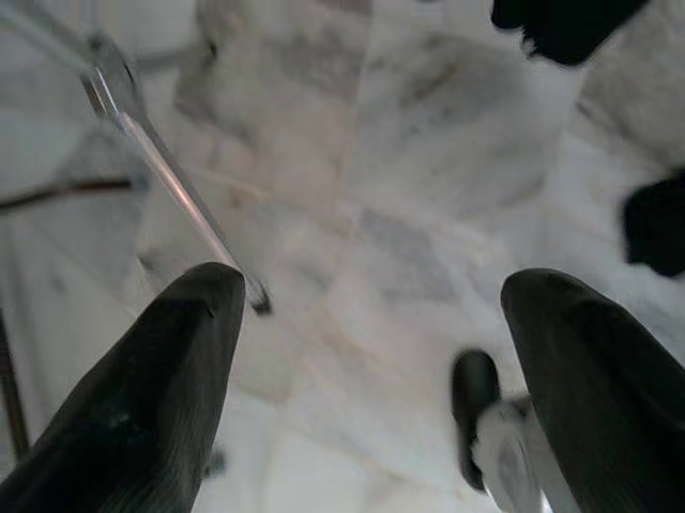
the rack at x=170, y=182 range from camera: 463 mm
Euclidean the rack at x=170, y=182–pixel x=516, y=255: 477 mm
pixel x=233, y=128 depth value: 701 mm
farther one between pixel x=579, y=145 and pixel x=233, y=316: pixel x=579, y=145
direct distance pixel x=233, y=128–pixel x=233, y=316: 667 mm
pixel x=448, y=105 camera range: 673 mm
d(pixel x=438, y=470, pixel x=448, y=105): 543 mm
